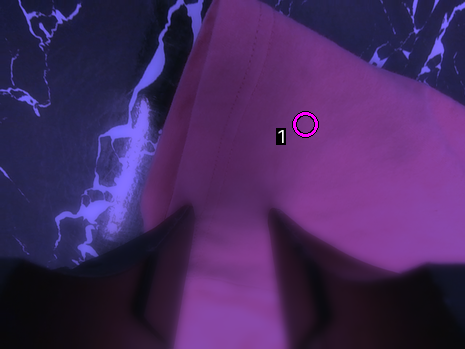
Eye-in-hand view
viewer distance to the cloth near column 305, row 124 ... 13.7 cm
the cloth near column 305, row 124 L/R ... right
